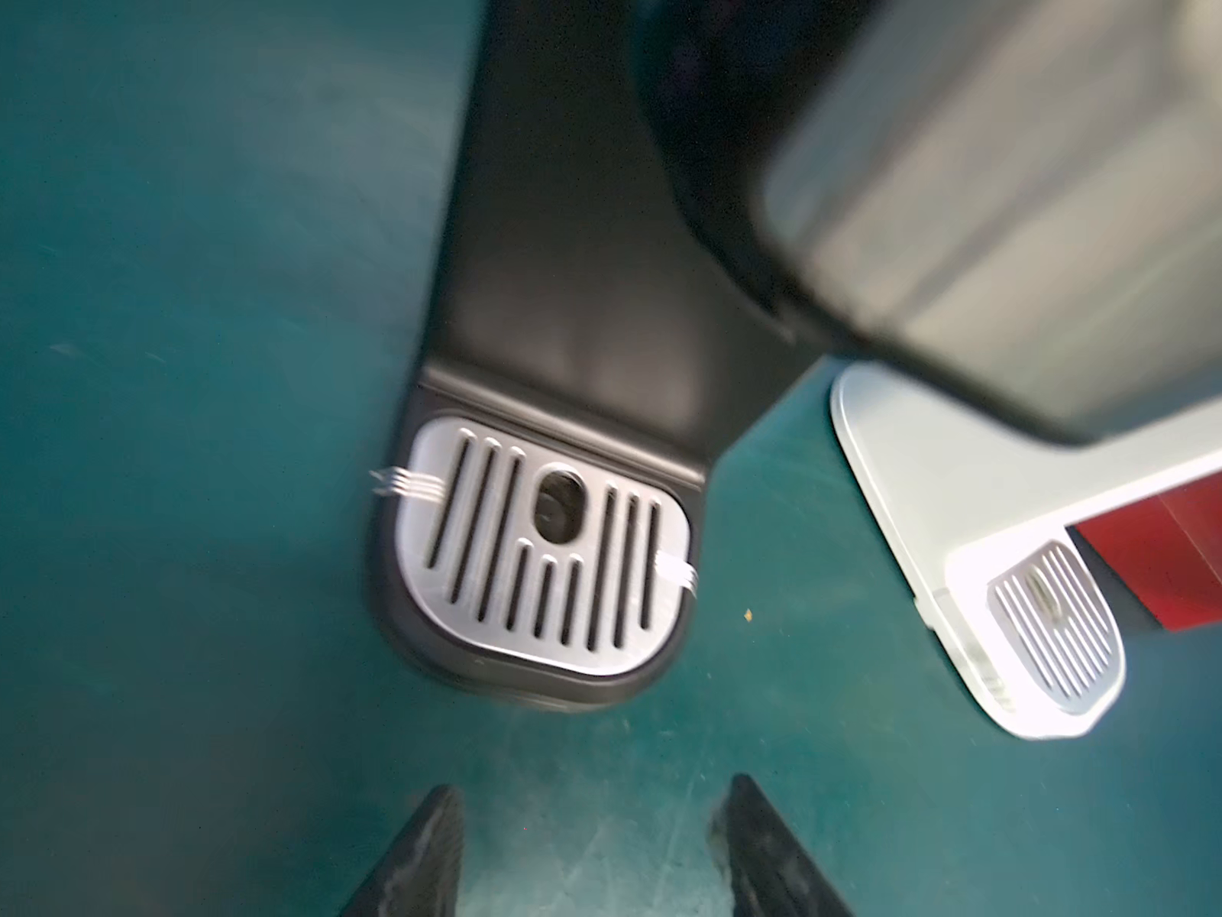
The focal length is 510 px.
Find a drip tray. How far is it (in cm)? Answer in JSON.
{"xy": [541, 549], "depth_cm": 17.1}
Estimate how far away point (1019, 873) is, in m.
0.21
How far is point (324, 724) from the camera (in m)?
0.14
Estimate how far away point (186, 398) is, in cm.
16.0
